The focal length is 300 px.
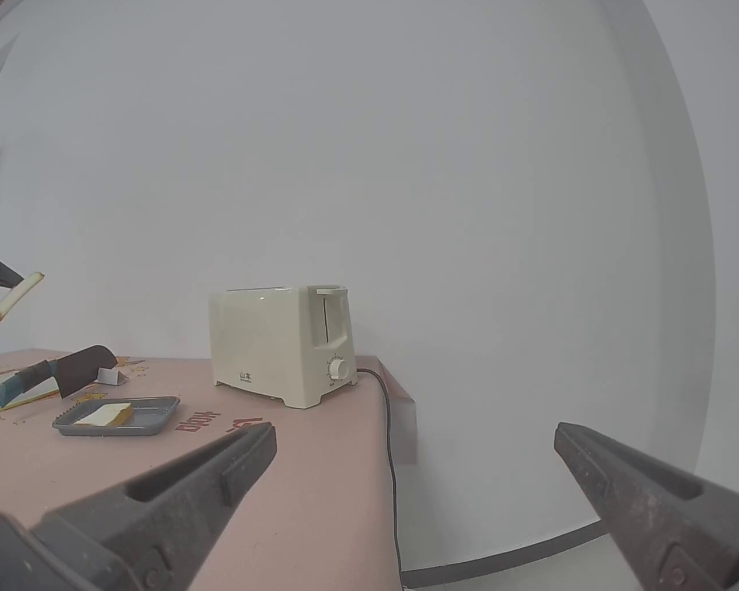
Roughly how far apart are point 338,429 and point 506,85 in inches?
35.42

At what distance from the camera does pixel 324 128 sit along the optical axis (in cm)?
67.6

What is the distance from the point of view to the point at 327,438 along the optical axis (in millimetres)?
312

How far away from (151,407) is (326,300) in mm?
288

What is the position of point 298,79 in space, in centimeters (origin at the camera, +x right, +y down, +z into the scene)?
(-20.2, -55.9, 67.4)

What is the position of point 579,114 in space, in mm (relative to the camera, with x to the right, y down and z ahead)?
(596, -534, 645)

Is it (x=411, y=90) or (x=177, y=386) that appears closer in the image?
(x=177, y=386)

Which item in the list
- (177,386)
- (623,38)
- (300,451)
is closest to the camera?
(300,451)

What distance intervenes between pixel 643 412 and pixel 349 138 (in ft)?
3.86

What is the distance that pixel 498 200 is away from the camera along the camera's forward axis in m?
0.67

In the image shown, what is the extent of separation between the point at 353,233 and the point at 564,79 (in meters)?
0.79

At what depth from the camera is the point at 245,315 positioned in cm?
42.8

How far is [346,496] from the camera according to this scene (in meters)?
0.22

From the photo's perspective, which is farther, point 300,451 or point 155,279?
point 155,279

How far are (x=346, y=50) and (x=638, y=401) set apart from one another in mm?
1343

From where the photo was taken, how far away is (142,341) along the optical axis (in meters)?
0.71

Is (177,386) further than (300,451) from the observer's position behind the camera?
Yes

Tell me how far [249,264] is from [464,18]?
935 mm

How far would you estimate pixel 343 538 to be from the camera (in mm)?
169

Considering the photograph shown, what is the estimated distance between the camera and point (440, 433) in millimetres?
691

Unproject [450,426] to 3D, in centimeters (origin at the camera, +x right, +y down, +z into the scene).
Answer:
(19.3, 32.7, 68.9)

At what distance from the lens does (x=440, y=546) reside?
0.71m

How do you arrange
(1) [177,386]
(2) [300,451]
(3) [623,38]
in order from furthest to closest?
(3) [623,38] > (1) [177,386] > (2) [300,451]
